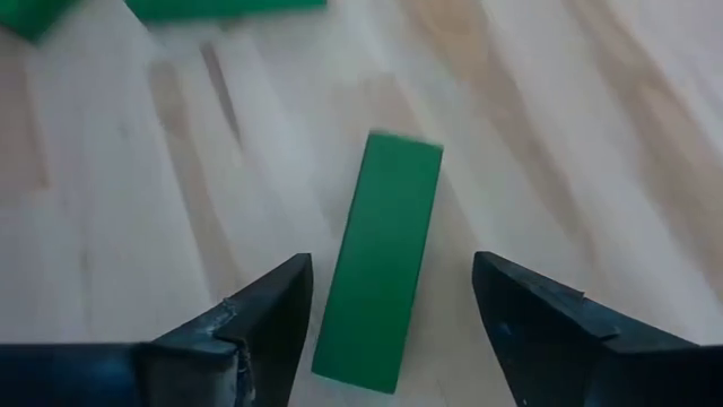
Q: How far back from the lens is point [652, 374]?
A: 4.8 centimeters
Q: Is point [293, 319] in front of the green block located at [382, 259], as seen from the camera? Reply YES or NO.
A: YES
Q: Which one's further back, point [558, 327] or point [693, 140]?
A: point [693, 140]
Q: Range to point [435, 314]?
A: 11.5 centimeters
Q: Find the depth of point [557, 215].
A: 12.1 centimeters
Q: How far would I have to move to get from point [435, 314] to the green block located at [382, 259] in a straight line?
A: 2.7 centimeters
